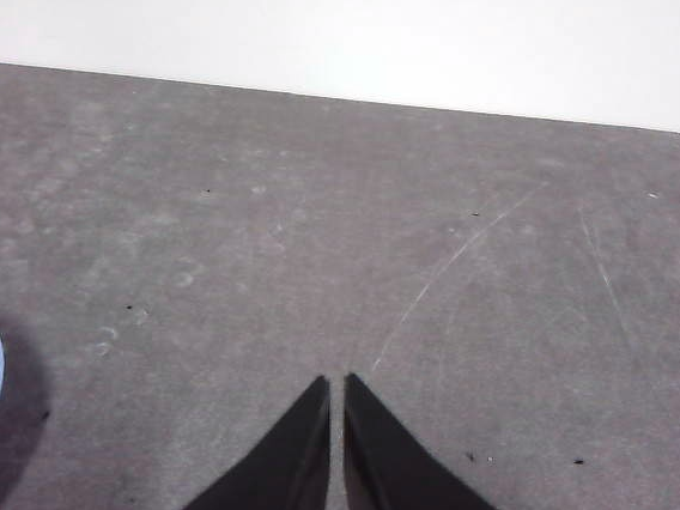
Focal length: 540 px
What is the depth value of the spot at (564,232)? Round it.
46 centimeters

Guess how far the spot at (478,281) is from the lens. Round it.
38 centimeters

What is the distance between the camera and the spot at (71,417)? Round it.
25 centimeters

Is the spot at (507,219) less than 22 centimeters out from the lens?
No

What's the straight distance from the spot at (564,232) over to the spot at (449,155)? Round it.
17 centimeters

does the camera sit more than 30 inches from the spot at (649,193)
No

